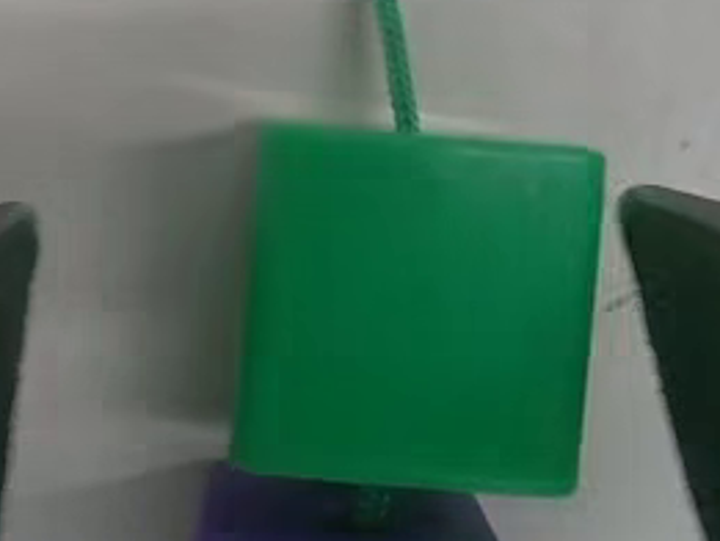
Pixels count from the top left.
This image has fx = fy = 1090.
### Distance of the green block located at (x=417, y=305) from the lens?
9.4 cm.

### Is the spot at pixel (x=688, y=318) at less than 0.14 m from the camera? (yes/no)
Yes.

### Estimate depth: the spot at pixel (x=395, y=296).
9.4 cm.

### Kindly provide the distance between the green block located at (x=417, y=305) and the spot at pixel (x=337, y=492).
2.8 cm.

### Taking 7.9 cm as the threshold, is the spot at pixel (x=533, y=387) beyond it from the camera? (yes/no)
Yes.

